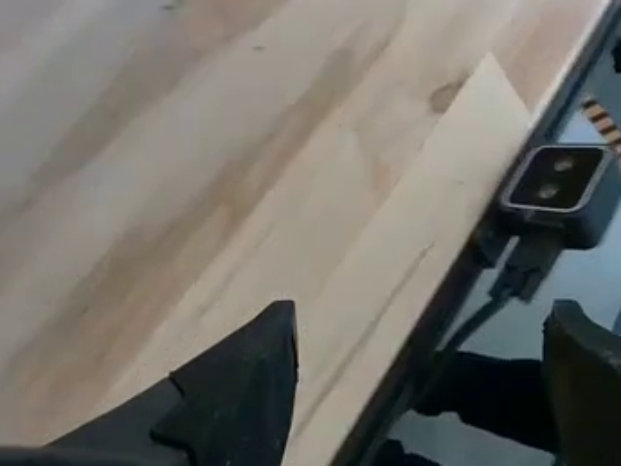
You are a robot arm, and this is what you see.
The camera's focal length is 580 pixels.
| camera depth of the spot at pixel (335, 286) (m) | 0.243 |
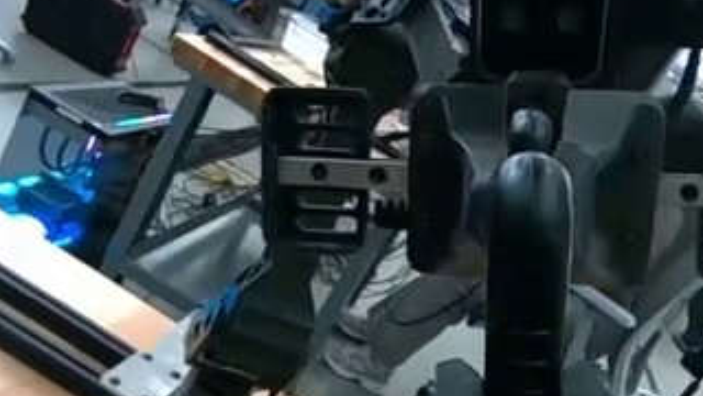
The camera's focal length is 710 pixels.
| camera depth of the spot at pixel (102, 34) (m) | 3.923 |
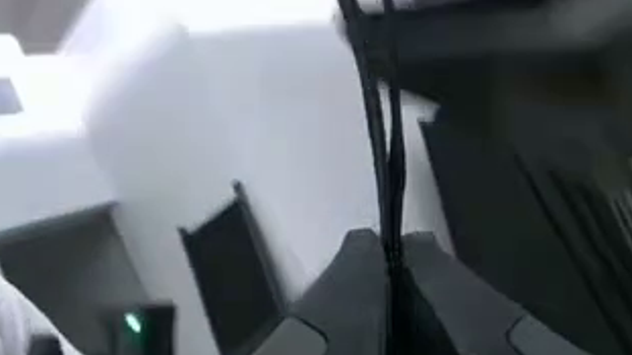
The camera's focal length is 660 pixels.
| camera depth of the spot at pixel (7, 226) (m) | 3.206 |
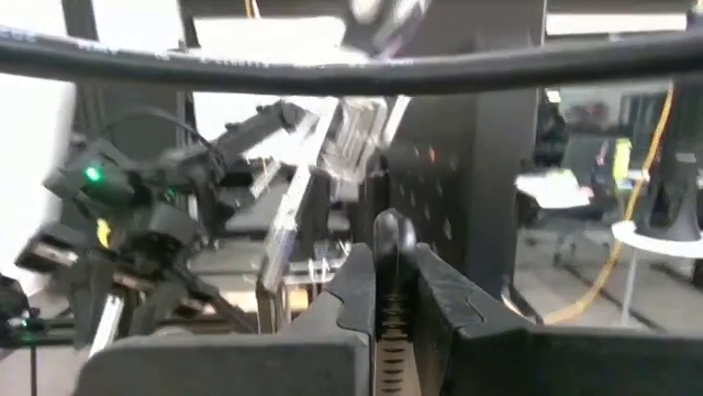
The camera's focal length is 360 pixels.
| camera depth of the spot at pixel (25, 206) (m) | 2.454 |
